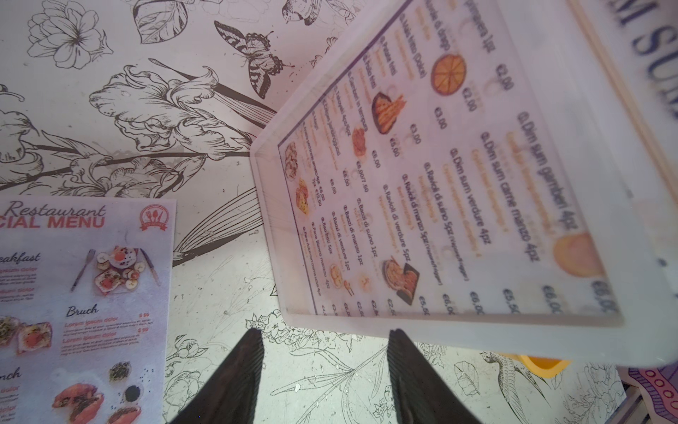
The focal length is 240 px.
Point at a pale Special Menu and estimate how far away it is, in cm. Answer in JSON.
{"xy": [441, 225], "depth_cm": 10.9}
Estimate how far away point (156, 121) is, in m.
0.220
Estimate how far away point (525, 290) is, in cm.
8.8
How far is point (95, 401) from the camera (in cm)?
16.3
